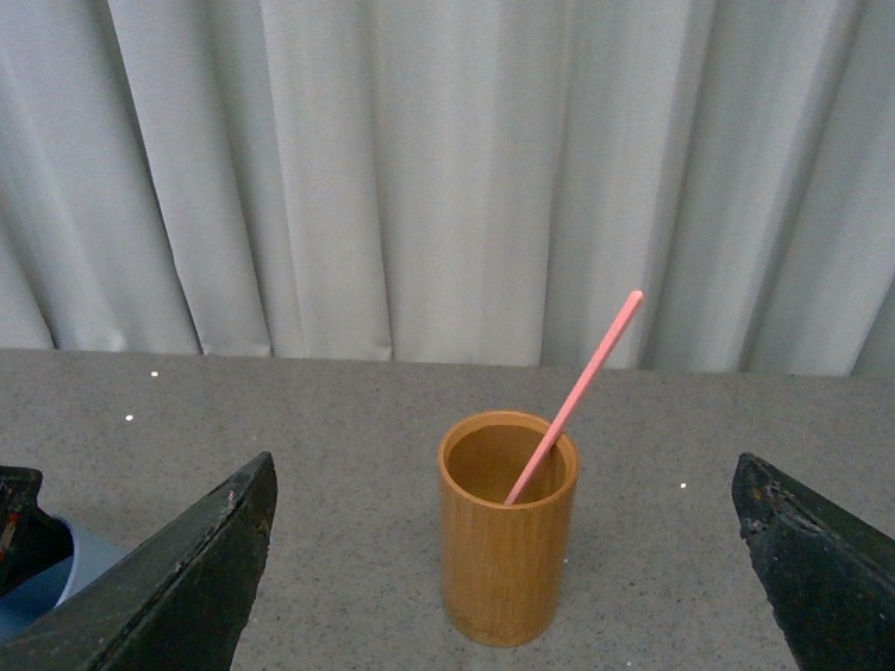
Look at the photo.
To align with the gripper, the cup must be shifted in the image frame to the left.
The translation of the cup @ (x=501, y=551) that puts it where the pink chopstick @ (x=635, y=299) is, in camera coordinates, is 7.5 cm to the right, 13.9 cm up and 0.3 cm forward.
